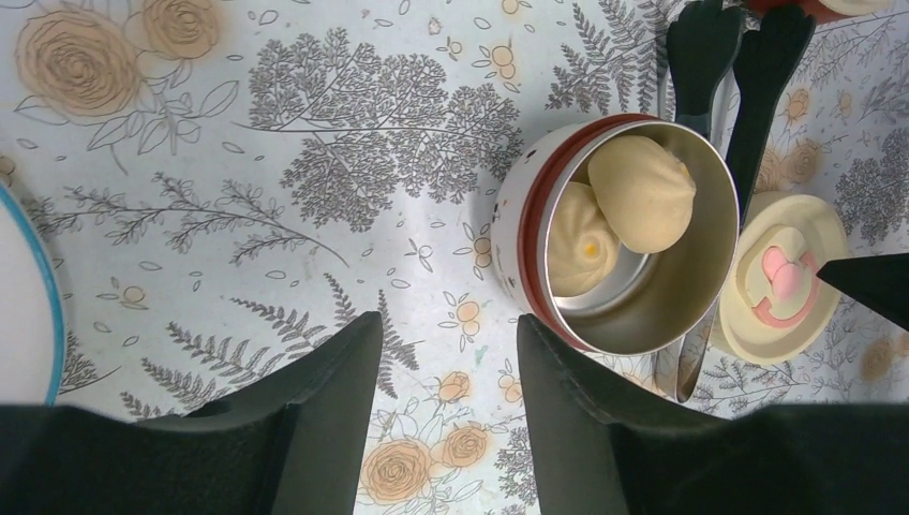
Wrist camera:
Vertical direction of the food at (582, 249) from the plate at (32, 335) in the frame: up
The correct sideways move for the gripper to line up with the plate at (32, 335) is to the left.
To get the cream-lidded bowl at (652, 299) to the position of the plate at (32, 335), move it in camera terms 28.5 cm left, 0.9 cm down and 6.8 cm back.
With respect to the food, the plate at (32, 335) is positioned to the left in the frame.
